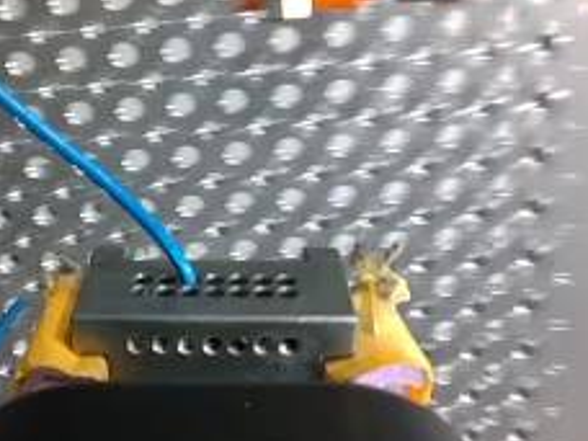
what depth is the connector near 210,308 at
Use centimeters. 11.9 centimeters
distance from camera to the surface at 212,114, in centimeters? 29.7 centimeters
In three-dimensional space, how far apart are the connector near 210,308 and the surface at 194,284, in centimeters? 0.7 centimeters
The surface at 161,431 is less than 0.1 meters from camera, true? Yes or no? yes
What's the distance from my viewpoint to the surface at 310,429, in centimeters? 8.1 centimeters
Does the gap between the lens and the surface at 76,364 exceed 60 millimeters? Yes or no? yes
